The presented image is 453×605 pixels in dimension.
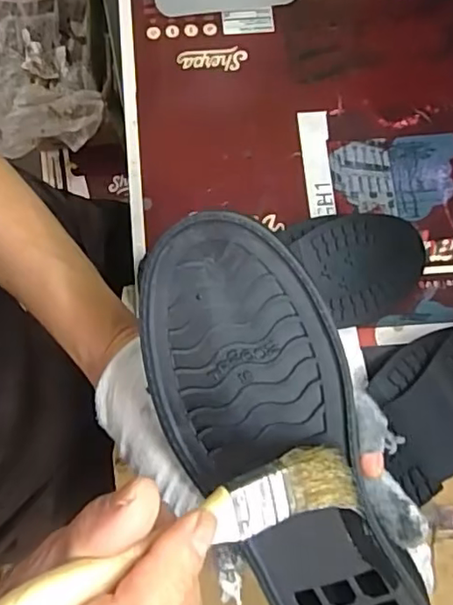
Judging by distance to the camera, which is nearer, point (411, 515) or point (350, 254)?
point (411, 515)

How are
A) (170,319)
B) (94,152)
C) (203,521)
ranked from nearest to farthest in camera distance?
(203,521), (170,319), (94,152)

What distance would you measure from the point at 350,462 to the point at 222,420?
5.3 centimetres

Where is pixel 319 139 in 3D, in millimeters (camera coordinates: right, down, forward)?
(79, -141, 508)

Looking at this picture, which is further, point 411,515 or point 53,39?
point 53,39

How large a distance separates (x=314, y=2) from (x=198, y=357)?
430 mm

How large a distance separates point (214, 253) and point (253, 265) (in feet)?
0.05

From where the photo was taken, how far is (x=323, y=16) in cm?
53.3

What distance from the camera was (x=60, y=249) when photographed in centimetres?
32.3

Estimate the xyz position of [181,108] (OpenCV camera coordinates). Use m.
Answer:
(-0.040, -0.173, 0.510)

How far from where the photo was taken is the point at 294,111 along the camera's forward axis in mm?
509

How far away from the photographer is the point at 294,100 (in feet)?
1.68

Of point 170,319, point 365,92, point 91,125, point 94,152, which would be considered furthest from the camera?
point 94,152

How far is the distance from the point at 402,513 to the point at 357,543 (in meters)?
0.02

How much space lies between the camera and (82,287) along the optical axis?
0.31m

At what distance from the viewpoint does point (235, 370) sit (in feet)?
0.80

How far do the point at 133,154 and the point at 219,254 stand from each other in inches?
11.42

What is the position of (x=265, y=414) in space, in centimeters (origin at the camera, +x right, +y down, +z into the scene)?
(1.6, 4.6, 24.6)

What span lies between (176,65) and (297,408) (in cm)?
37.6

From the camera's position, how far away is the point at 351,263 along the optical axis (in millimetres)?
457

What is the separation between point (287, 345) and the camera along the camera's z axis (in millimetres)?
237

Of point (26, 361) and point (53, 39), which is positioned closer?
point (26, 361)

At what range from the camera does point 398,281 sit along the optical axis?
0.47 metres
